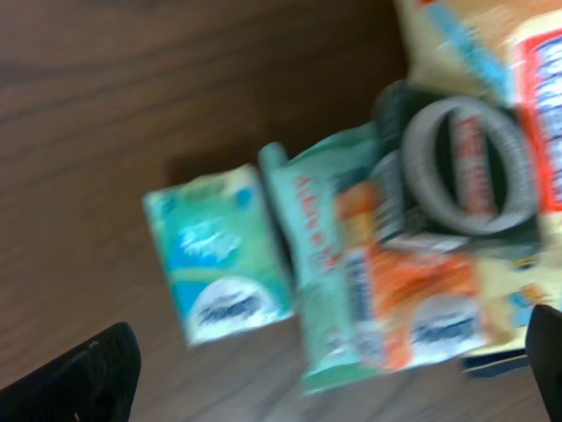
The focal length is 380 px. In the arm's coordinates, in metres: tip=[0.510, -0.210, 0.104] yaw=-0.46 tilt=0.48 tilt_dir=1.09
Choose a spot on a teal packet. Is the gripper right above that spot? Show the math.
Teal packet: pixel (211, 224)
Spot straight below the gripper: (322, 293)
Error right in the picture ≈ -0.052 m
Error up in the picture ≈ 0.032 m
Picture right, in the arm's axes = (cos(yaw), sin(yaw)) = (cos(-0.46), sin(-0.46)) = (0.896, -0.444)
Picture up, in the arm's axes = (-sin(yaw), cos(yaw)) = (0.444, 0.896)
Move = error right * picture right + error up * picture up = -0.052 * (0.896, -0.444) + 0.032 * (0.444, 0.896) = (-0.032, 0.052) m
New position = tip + move = (0.510, -0.210) + (-0.032, 0.052) = (0.478, -0.158) m
Length of the move = sqrt((-0.032)^2 + 0.052^2) = 0.061 m
Lined up (within 0.02 m)? 0.061 >= 0.02, so no
